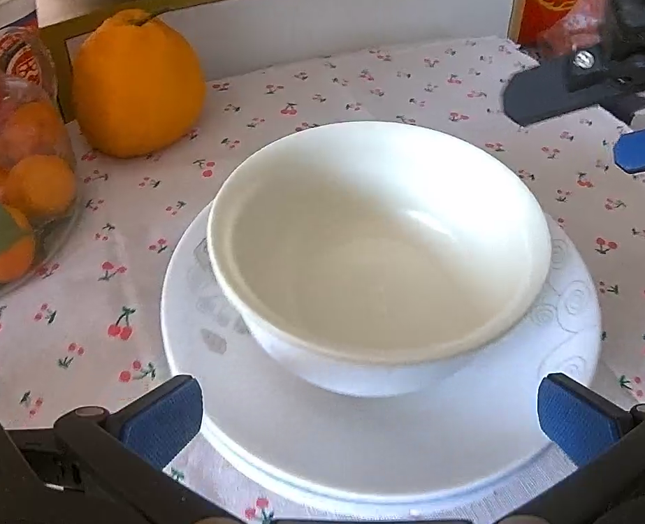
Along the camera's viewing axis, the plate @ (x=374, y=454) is 17.0 cm out.
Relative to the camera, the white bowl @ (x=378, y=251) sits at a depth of 21.4 cm.
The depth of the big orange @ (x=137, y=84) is 29.5 cm.
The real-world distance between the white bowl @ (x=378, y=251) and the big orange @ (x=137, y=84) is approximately 19.2 cm.
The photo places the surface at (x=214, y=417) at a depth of 16.3 cm.
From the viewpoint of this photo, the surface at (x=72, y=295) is 25.1 cm away.
